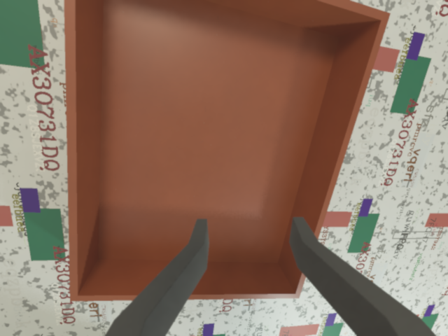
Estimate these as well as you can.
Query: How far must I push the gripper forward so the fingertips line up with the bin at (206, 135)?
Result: 14.8 centimetres
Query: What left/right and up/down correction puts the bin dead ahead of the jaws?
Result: left 3.4 centimetres, up 0.0 centimetres
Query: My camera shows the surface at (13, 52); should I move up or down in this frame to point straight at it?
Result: up
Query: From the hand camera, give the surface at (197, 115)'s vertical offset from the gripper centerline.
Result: up 2.3 centimetres
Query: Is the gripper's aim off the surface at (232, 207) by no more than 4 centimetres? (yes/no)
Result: no
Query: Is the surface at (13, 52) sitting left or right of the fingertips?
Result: left
